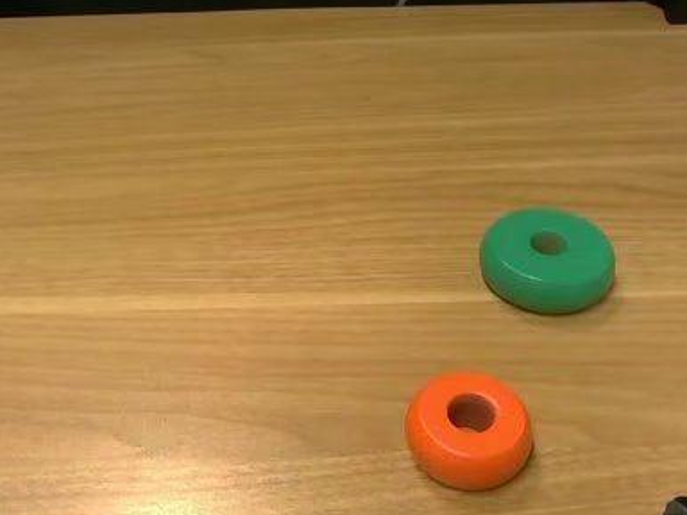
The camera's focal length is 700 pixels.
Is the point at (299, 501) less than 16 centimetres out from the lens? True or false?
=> false
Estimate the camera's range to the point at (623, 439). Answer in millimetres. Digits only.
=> 254
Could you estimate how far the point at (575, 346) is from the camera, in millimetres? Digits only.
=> 291
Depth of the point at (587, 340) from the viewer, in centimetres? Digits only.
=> 29.2
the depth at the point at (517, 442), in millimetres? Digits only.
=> 231
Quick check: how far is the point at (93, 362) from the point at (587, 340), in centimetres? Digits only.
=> 20.5
